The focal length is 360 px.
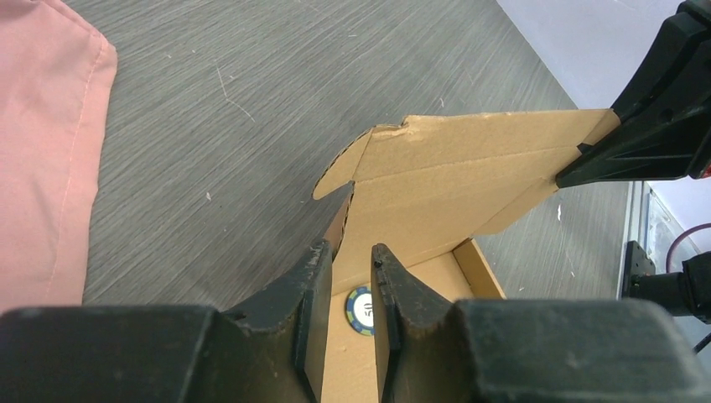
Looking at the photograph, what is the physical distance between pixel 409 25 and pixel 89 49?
37.4 cm

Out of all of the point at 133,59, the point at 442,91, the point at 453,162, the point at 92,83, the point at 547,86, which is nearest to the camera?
the point at 453,162

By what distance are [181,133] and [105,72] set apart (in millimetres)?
61

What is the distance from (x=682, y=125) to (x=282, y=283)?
10.81 inches

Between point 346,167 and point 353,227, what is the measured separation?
0.058m

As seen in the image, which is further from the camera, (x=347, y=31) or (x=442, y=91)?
(x=442, y=91)

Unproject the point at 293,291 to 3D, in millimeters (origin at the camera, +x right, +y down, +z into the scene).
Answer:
(-15, 21, 89)

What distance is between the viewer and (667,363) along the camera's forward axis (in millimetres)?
30

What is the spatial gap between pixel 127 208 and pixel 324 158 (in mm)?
163

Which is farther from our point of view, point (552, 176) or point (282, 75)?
point (282, 75)

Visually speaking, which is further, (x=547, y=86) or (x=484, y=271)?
(x=547, y=86)

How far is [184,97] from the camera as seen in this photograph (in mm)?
284

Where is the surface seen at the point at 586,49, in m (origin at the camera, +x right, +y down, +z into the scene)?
(0.414, -0.275, 0.642)

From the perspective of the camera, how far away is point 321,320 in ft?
0.342

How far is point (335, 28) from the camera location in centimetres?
40.2

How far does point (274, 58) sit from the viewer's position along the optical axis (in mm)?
343

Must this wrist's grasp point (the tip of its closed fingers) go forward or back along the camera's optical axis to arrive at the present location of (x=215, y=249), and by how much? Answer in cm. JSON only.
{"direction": "forward", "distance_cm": 11.2}

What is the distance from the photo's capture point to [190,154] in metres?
0.273

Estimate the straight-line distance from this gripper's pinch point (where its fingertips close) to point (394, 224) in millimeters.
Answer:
79

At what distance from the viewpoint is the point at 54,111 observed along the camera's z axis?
0.219 m

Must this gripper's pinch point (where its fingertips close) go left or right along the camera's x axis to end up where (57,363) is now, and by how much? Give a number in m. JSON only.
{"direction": "left", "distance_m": 0.023}

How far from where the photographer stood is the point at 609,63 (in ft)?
2.096

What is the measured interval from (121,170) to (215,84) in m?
0.105

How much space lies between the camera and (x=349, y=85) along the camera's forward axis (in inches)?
15.14

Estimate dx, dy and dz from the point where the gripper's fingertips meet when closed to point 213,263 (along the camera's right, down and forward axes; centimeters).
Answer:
(-9.8, 2.4, 10.8)

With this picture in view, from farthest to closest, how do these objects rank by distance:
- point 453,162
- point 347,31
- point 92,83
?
point 347,31 > point 92,83 > point 453,162

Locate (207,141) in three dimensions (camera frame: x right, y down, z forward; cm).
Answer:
(-11.6, -4.9, 28.3)
